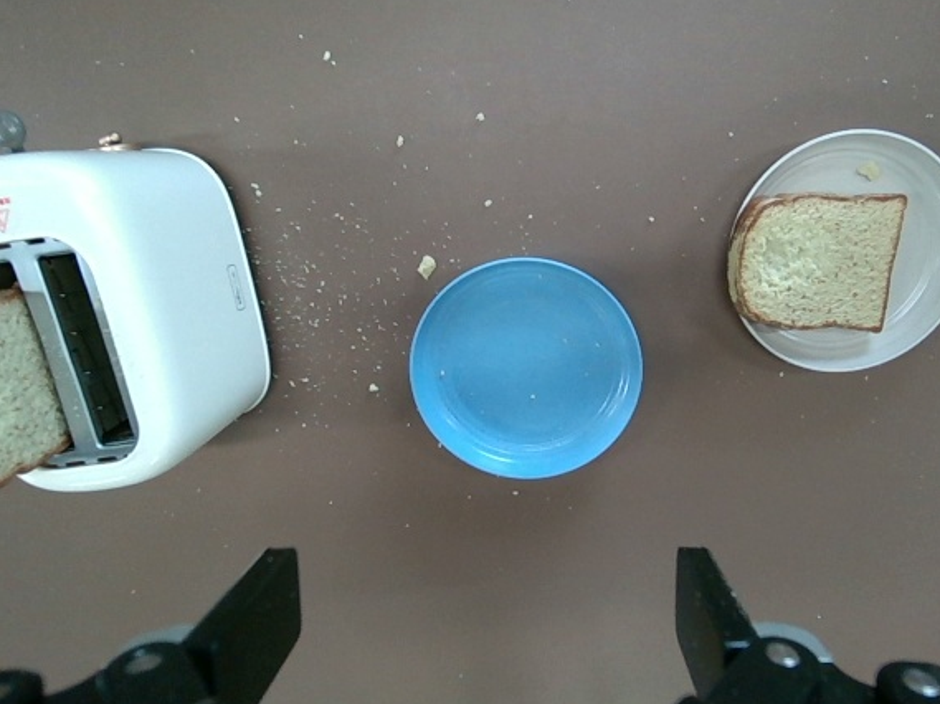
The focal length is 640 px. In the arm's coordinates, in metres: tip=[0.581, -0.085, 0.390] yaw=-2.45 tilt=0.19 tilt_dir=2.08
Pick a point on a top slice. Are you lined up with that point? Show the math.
Top slice: at (810, 261)
Going straight down, the gripper lands at: (533, 271)
Offset right in the picture ≈ 0.220 m
Offset up in the picture ≈ 0.009 m
Picture right, in the arm's axes = (cos(yaw), sin(yaw)) = (cos(-2.45), sin(-2.45)) = (-0.770, -0.638)
Picture up, in the arm's axes = (-sin(yaw), cos(yaw)) = (0.638, -0.770)
Move = offset right × picture right + offset up × picture up = 0.220 × (-0.770, -0.638) + 0.009 × (0.638, -0.770) = (-0.164, -0.147) m
Goal = tip + move = (0.581, -0.085) + (-0.164, -0.147) = (0.417, -0.232) m
Length of the move = √((-0.164)² + (-0.147)²) = 0.220 m
Lined up (within 0.02 m)? 0.220 ≥ 0.02, so no
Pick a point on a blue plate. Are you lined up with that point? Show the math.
Blue plate: at (527, 361)
Going straight down, the gripper lands at: (533, 271)
Offset right in the picture ≈ -0.007 m
Offset up in the picture ≈ -0.082 m
Picture right, in the arm's axes = (cos(yaw), sin(yaw)) = (cos(-2.45), sin(-2.45)) = (-0.770, -0.638)
Picture up, in the arm's axes = (-sin(yaw), cos(yaw)) = (0.638, -0.770)
Move = offset right × picture right + offset up × picture up = -0.007 × (-0.770, -0.638) + (-0.082) × (0.638, -0.770) = (-0.047, 0.068) m
Goal = tip + move = (0.581, -0.085) + (-0.047, 0.068) = (0.534, -0.017) m
Length of the move = √((-0.047)² + 0.068²) = 0.083 m
Lined up (within 0.02 m)? 0.083 ≥ 0.02, so no
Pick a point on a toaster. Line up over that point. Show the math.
Toaster: at (119, 242)
Going straight down, the gripper lands at: (533, 271)
Offset right in the picture ≈ -0.250 m
Offset up in the picture ≈ 0.050 m
Picture right, in the arm's axes = (cos(yaw), sin(yaw)) = (cos(-2.45), sin(-2.45)) = (-0.770, -0.638)
Picture up, in the arm's axes = (-sin(yaw), cos(yaw)) = (0.638, -0.770)
Move = offset right × picture right + offset up × picture up = -0.250 × (-0.770, -0.638) + 0.050 × (0.638, -0.770) = (0.224, 0.121) m
Goal = tip + move = (0.581, -0.085) + (0.224, 0.121) = (0.805, 0.036) m
Length of the move = √(0.224² + 0.121²) = 0.255 m
Lined up before the move (within 0.02 m)? 0.255 ≥ 0.02, so no
